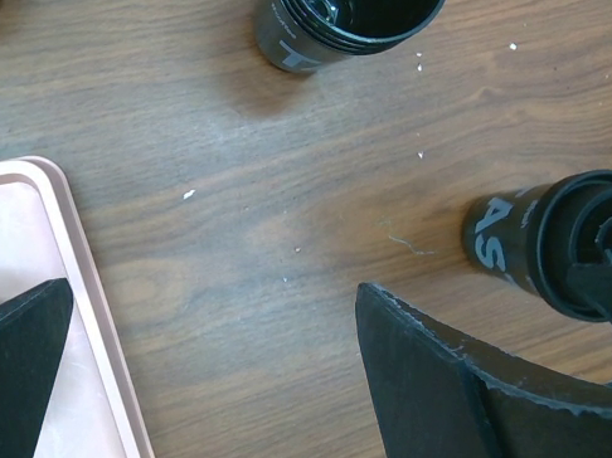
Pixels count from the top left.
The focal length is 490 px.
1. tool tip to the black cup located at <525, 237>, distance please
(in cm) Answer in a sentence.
The black cup located at <525, 237> lies roughly 22.4 centimeters from the fingertips.
